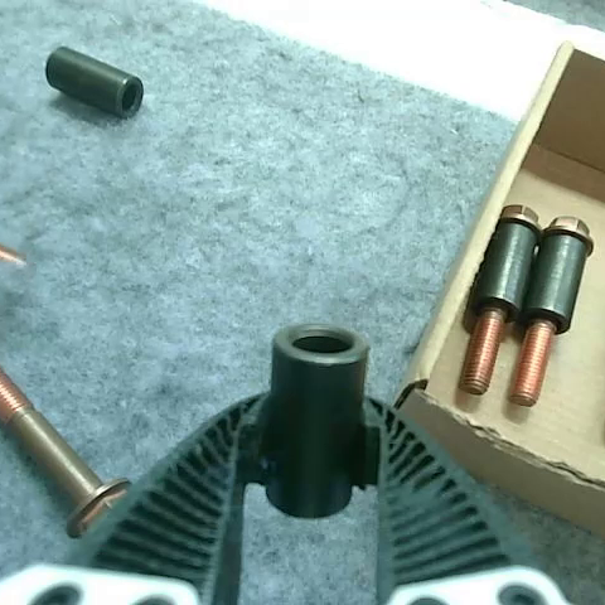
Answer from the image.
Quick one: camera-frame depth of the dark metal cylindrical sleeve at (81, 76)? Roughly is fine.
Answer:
Around 229 millimetres
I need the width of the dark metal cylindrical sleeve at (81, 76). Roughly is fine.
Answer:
Around 17 millimetres
